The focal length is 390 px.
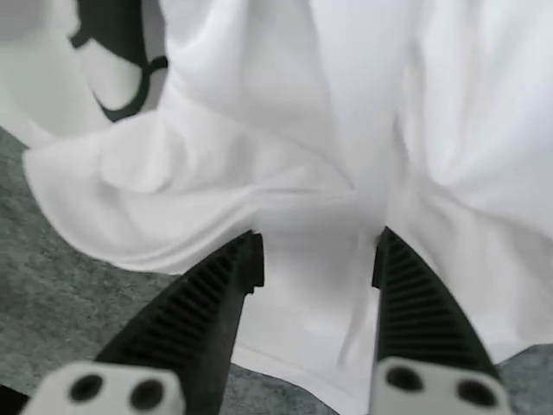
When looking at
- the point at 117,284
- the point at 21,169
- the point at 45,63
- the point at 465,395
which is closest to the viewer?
the point at 465,395

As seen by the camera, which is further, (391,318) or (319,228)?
(319,228)

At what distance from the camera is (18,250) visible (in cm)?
16.3

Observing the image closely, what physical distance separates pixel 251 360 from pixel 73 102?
133 millimetres

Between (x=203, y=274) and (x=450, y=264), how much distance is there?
0.081 meters

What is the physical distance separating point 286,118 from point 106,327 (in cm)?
14.4

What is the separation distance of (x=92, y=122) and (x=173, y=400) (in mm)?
84

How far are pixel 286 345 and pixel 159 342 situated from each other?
0.096 meters

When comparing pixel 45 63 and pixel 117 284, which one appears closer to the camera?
pixel 45 63

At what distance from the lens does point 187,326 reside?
9.0 cm

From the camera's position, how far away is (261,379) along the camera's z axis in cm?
20.1

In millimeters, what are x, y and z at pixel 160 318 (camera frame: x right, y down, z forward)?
(-26, 27, 91)

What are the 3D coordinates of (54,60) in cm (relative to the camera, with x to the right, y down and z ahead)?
(-6.1, -4.0, 11.0)

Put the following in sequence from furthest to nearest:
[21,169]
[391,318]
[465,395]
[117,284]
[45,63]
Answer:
1. [117,284]
2. [21,169]
3. [45,63]
4. [391,318]
5. [465,395]

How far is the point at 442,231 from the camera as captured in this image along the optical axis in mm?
124

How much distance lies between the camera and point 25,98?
0.118 m

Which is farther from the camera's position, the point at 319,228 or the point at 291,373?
the point at 291,373

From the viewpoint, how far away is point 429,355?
3.12 inches

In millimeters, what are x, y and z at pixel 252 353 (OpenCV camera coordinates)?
(-9, 69, 179)

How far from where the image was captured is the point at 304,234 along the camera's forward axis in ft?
0.426

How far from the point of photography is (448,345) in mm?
81

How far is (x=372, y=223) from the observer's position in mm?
126
